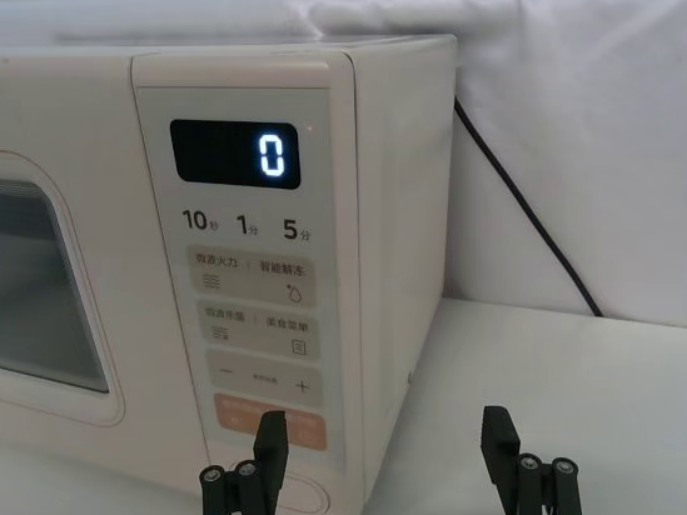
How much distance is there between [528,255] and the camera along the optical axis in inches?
18.59

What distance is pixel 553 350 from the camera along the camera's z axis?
1.404 ft

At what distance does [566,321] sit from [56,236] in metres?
0.428

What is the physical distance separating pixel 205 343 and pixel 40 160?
10.7cm

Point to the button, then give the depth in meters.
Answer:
(305, 496), 0.253 meters

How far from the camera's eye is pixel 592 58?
1.241 feet

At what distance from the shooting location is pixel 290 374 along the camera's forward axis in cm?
22.1

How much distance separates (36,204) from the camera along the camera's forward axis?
237mm

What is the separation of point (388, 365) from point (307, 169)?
0.146 meters

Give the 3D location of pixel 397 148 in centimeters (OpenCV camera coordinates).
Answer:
(2.7, -5.5, 24.6)

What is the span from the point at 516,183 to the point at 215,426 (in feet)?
1.089

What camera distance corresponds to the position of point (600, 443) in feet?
1.077

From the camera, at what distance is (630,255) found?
43.5 centimetres

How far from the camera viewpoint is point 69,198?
0.224m

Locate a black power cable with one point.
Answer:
(528,213)

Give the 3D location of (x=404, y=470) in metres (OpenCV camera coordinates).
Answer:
(0.040, 0.139, 0.317)

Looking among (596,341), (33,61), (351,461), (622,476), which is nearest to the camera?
(33,61)

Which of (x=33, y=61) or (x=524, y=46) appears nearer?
(x=33, y=61)

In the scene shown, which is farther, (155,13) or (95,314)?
(155,13)
